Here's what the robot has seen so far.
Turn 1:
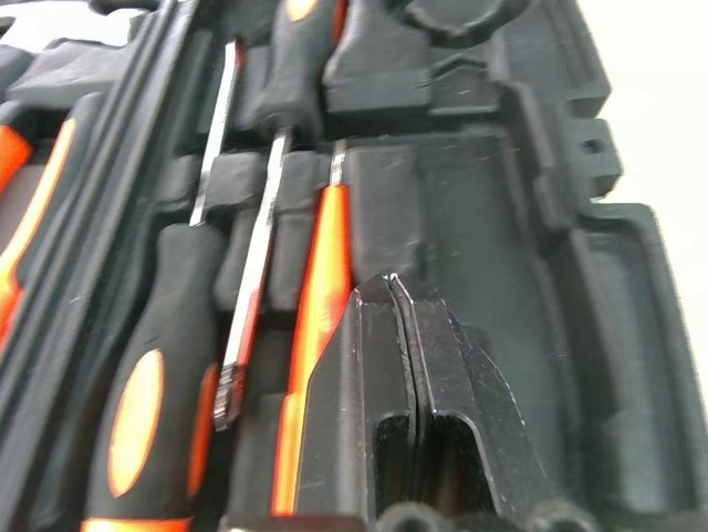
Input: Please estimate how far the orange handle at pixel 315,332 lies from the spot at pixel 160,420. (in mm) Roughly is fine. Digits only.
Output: 40
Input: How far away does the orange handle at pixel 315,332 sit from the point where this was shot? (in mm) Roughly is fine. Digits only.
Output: 105
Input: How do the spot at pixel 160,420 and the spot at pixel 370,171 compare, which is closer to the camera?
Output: spot at pixel 160,420
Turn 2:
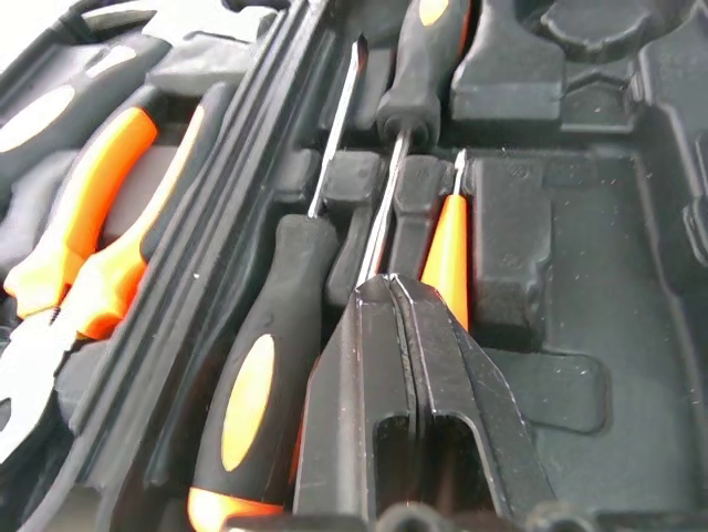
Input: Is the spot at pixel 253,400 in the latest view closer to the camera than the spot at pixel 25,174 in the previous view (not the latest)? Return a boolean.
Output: true
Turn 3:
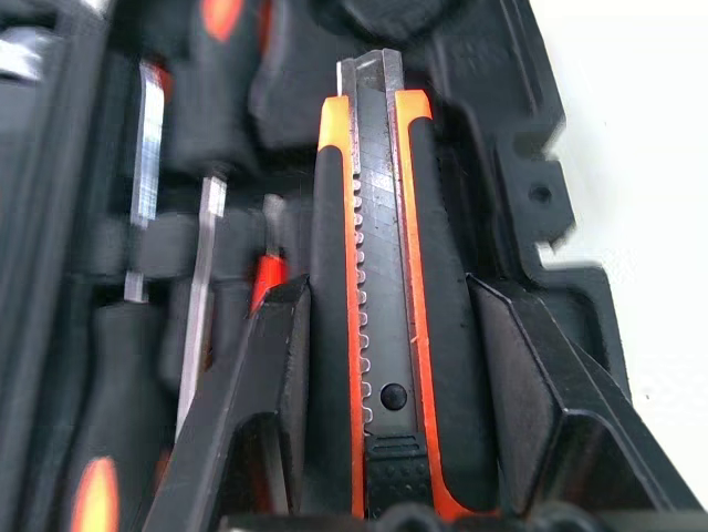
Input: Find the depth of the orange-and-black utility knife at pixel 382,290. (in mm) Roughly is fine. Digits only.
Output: 89
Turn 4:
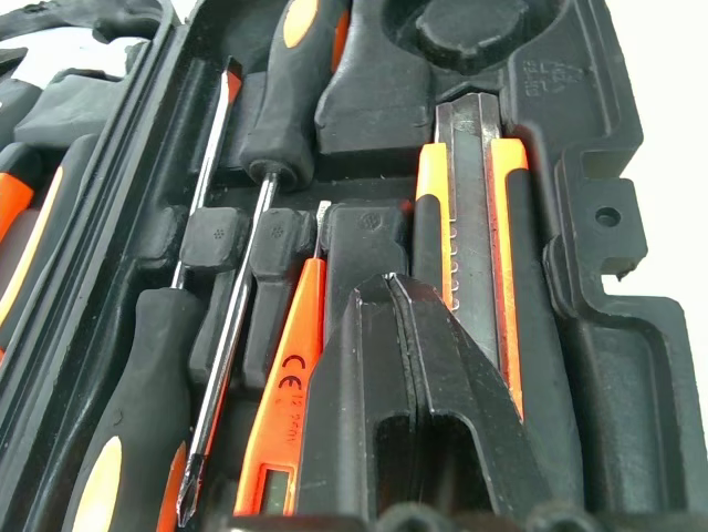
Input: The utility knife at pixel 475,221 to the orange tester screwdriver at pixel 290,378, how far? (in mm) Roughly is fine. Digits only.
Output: 60
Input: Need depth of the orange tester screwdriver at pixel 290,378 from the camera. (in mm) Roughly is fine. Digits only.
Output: 103
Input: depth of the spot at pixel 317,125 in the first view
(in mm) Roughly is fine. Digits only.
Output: 150
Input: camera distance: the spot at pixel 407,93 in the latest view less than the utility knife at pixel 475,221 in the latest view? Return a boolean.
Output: false
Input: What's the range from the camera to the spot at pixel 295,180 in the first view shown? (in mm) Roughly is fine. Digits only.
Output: 129
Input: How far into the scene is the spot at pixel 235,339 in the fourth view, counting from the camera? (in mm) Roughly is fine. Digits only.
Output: 114
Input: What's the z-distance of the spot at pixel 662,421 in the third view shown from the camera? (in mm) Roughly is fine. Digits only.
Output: 108
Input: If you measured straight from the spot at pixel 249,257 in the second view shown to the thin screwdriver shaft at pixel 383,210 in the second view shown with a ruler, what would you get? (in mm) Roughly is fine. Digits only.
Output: 41
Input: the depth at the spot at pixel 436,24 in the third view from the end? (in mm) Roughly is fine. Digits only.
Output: 162
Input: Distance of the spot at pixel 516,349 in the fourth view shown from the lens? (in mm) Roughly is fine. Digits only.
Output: 96
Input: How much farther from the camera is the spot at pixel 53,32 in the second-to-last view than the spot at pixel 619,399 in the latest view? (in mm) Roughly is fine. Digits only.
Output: 80
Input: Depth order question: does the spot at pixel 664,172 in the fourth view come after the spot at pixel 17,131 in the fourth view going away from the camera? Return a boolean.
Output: false
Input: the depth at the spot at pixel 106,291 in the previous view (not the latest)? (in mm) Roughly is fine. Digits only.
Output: 125
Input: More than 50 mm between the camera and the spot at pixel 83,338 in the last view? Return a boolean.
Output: true
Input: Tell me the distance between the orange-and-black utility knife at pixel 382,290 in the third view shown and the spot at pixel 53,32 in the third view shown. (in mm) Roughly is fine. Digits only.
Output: 167
